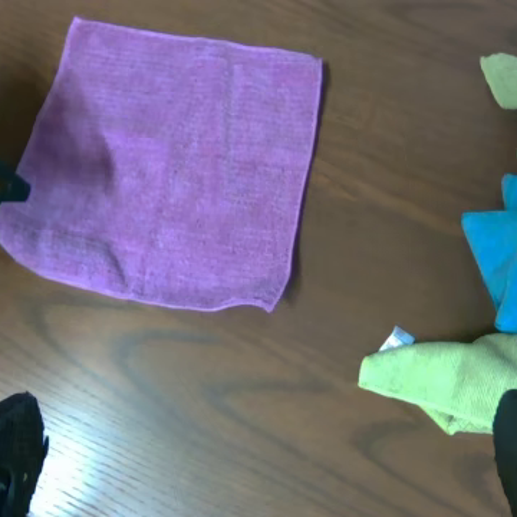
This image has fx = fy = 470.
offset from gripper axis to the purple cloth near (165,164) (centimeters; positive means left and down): (+10, +4)
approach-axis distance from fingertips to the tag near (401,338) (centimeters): 29
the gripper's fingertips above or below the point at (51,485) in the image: above
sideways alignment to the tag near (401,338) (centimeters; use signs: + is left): -13
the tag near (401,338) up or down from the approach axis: down
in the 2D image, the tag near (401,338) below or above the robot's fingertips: above
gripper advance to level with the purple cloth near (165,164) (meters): 0.41
